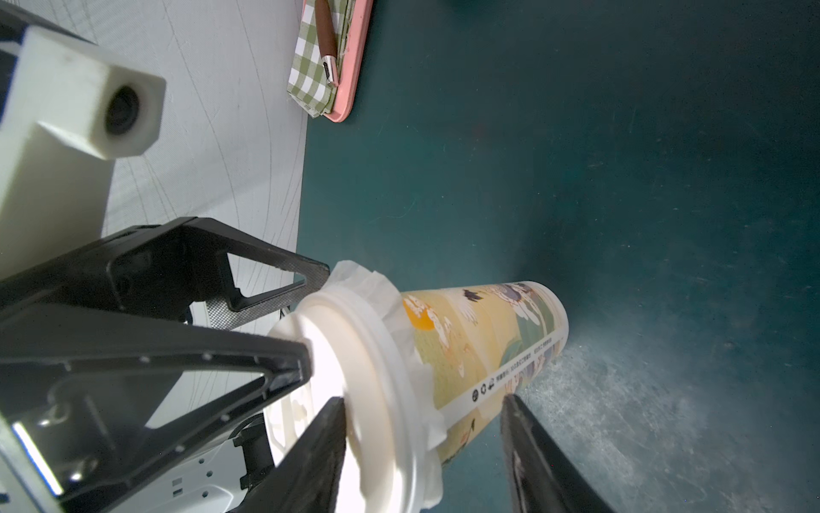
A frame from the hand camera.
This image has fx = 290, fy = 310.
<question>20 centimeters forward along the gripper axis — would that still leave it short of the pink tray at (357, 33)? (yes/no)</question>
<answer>yes</answer>
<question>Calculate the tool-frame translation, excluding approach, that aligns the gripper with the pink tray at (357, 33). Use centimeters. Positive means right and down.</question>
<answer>[-8, -16]</answer>
